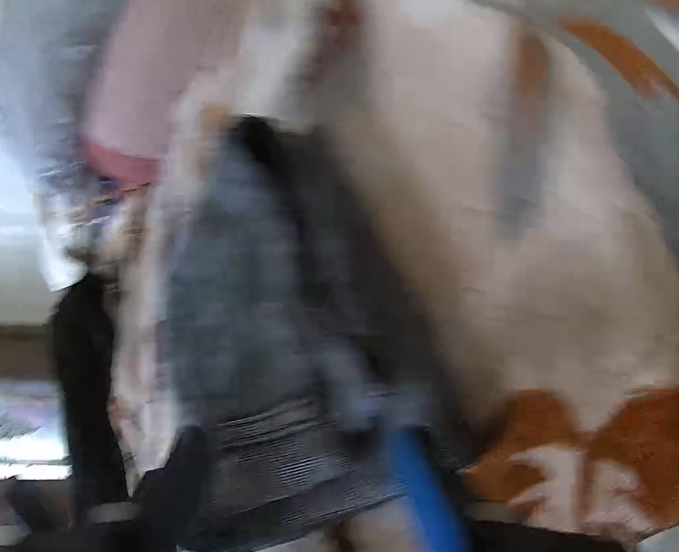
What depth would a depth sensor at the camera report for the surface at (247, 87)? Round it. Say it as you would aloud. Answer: Thirty-six centimetres
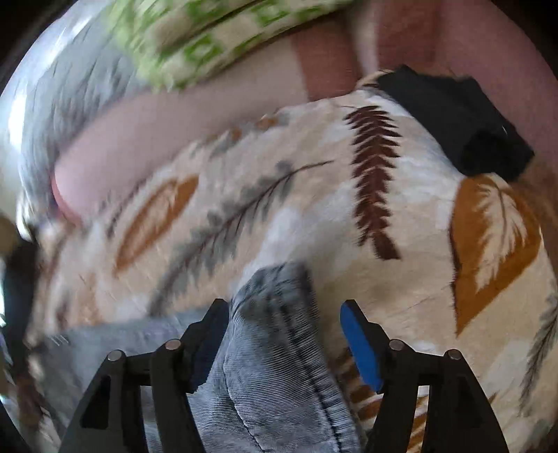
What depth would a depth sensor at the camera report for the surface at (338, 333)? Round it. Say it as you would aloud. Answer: Fourteen centimetres
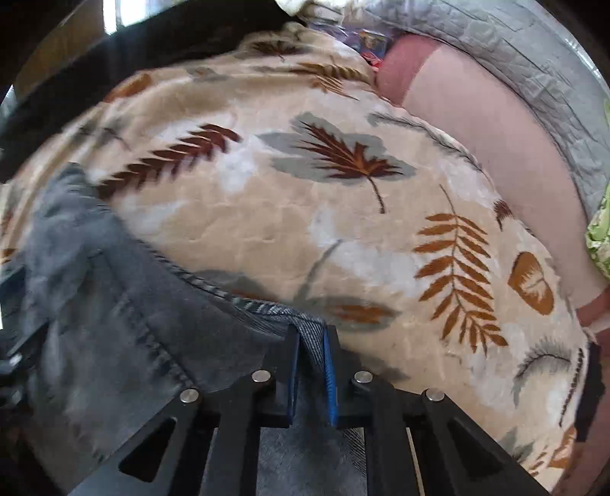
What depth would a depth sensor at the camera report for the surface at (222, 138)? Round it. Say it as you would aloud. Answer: Twenty-one centimetres
